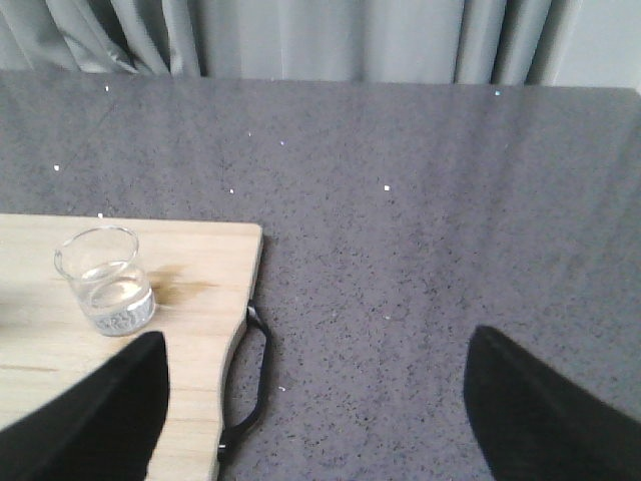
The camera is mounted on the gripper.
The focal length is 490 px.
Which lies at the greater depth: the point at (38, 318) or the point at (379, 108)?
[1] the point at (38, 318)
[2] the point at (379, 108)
2
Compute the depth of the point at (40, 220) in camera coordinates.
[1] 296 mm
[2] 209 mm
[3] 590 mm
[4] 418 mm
4
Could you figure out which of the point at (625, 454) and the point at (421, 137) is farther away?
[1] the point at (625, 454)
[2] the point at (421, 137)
2
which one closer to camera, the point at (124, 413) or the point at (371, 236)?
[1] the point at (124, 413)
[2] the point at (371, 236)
1
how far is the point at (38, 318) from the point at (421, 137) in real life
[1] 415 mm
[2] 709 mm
1
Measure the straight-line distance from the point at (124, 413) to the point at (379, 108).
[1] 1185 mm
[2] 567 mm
2
